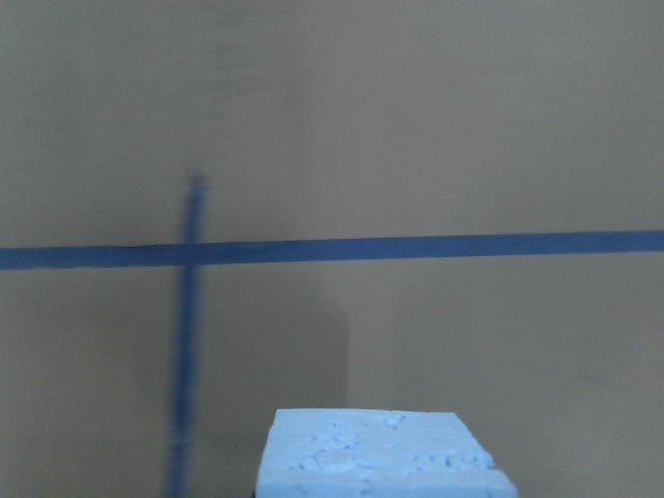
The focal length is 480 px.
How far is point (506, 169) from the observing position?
8.59 inches

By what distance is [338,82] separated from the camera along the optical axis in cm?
22.1

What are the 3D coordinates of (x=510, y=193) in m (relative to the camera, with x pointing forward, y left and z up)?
(0.218, -0.081, 0.026)

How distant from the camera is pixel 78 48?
0.216 m

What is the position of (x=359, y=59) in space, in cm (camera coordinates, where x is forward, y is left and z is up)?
(22.1, -1.2, 8.8)

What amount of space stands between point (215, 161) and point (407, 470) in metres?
0.153

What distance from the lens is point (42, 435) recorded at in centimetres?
21.2

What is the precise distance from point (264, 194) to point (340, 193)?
1.37 inches

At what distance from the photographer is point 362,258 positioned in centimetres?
21.6

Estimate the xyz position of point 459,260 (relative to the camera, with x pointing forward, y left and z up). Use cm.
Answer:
(21.7, -5.7, -0.4)

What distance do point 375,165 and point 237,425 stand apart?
0.430 feet

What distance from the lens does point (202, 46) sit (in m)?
0.217

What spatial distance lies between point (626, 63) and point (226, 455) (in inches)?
9.98

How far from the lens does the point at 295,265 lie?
0.216 m

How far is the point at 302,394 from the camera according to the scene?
21.4cm

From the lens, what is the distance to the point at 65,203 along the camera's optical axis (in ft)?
0.708

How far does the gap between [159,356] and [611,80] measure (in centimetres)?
24.0
